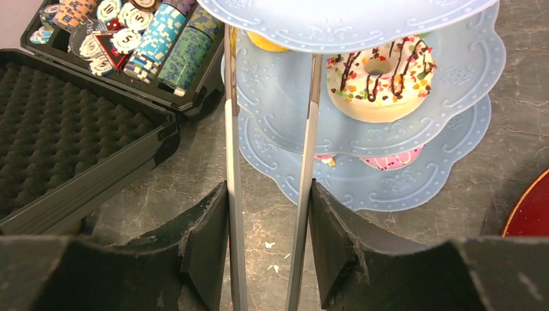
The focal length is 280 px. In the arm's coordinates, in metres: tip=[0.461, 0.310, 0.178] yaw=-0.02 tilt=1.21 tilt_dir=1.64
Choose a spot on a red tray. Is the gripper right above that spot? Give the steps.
Red tray: pixel (527, 223)
Spot straight below the gripper: (306, 216)
Gap right in the image ≈ 0.195 m
Gap up in the image ≈ -0.012 m
Image right, in the arm's axes = (cos(yaw), sin(yaw)) = (cos(-0.02), sin(-0.02)) = (1.000, -0.020)
Image up, in the arm's axes = (-sin(yaw), cos(yaw)) = (0.020, 1.000)
Move = gap right × image right + gap up × image up = 0.195 × (1.000, -0.020) + (-0.012) × (0.020, 1.000) = (0.195, -0.016) m
New position = tip + move = (0.461, 0.310) + (0.195, -0.016) = (0.656, 0.294) m
Length of the move = √(0.195² + (-0.016)²) = 0.196 m
Lined up (within 0.02 m)? 0.196 ≥ 0.02, so no
